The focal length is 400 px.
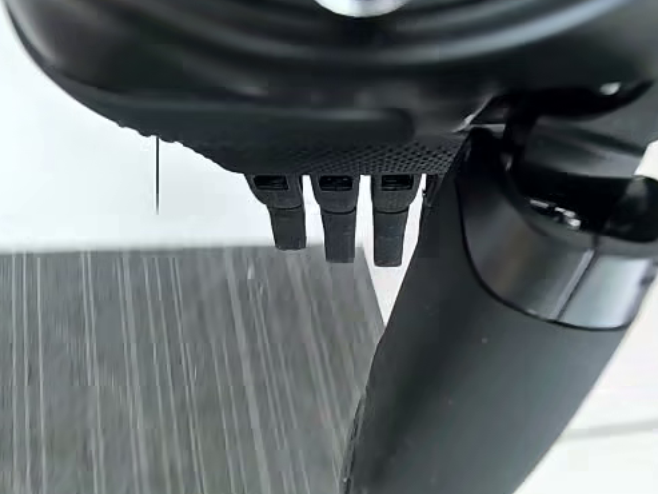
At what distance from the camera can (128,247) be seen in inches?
24.02

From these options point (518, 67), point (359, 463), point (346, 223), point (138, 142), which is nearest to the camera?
point (518, 67)

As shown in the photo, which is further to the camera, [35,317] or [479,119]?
[35,317]

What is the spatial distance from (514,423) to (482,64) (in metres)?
0.062

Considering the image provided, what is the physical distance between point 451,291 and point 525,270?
0.51 inches

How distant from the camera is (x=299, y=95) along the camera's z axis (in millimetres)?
55

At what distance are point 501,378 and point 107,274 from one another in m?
0.613

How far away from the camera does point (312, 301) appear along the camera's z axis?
0.686 metres

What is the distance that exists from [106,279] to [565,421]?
616 millimetres

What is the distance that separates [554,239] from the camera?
0.178 ft

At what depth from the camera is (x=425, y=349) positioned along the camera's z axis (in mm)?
74

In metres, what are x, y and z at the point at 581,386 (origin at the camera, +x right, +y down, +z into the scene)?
(0.044, 0.024, 0.066)

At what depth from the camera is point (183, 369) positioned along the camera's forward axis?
1.884 feet

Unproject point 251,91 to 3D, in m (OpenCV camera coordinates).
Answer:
(-0.010, -0.021, 0.055)

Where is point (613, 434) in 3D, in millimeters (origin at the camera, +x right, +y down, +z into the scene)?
(286, 189, 377)

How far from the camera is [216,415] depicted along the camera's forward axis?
570mm

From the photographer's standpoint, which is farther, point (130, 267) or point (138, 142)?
point (130, 267)

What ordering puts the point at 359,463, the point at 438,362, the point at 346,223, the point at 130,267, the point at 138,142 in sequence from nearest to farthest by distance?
the point at 438,362 < the point at 359,463 < the point at 346,223 < the point at 138,142 < the point at 130,267

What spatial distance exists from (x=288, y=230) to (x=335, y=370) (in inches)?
21.18

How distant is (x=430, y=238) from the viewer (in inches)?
2.76

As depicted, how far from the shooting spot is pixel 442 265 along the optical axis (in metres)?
0.068

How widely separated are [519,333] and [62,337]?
0.607m
